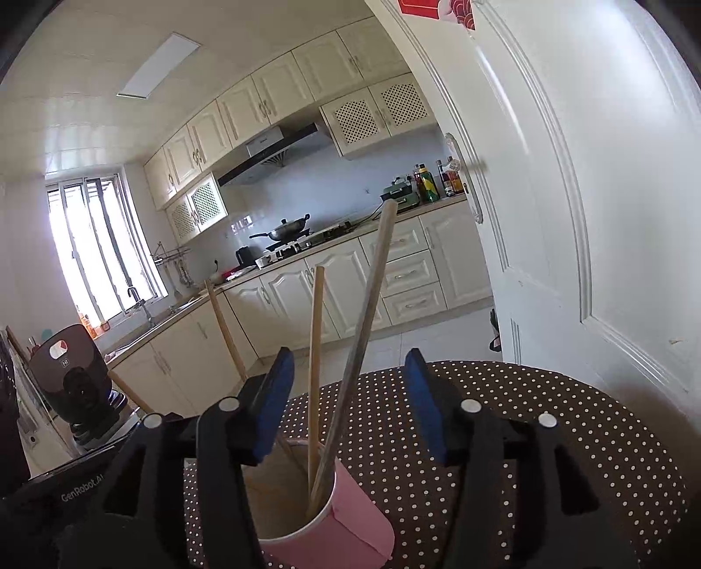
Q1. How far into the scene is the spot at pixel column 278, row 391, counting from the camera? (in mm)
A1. 98 mm

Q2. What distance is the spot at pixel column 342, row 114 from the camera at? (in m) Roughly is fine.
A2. 1.73 m

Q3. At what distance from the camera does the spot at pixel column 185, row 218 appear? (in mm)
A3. 2228 mm

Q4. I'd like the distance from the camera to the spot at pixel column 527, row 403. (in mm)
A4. 218 mm

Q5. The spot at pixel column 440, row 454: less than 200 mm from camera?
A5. yes

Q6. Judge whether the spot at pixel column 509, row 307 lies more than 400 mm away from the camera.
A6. yes

